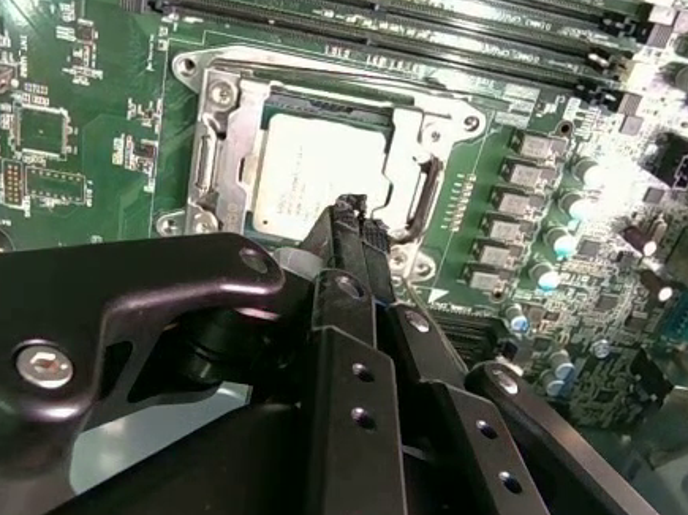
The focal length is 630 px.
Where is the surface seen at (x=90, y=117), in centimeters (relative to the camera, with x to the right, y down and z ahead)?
(-8.3, -4.6, 20.1)

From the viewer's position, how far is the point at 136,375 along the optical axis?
0.312 ft

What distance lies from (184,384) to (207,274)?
0.80 inches

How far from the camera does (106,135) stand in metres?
0.204

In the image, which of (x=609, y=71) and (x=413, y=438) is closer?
(x=413, y=438)

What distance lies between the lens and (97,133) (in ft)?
0.667

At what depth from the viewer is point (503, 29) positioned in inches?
7.78

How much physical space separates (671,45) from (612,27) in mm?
24

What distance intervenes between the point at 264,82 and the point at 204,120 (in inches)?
0.90

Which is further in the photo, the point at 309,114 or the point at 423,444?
the point at 309,114

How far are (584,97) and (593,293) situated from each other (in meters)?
0.082

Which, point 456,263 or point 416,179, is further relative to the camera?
point 456,263

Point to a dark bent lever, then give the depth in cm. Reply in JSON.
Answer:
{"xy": [427, 191], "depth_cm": 21.7}

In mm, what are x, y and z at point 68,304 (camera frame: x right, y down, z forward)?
(-36, 6, 80)

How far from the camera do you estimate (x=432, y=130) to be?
205 millimetres

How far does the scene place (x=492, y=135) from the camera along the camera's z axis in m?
0.214

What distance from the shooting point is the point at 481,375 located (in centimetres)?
11.4

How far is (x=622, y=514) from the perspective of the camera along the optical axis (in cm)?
9.3

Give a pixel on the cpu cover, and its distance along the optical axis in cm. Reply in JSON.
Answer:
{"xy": [215, 158], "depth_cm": 20.5}
